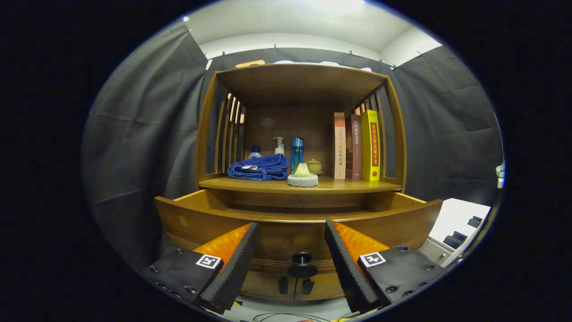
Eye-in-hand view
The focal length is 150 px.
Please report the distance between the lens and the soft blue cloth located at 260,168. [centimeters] 48.0 cm from the camera.
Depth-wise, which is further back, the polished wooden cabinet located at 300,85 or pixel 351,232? I think the polished wooden cabinet located at 300,85.
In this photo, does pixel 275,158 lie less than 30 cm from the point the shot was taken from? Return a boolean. False
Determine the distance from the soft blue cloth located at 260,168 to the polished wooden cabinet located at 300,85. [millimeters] Straight line: 421 mm.
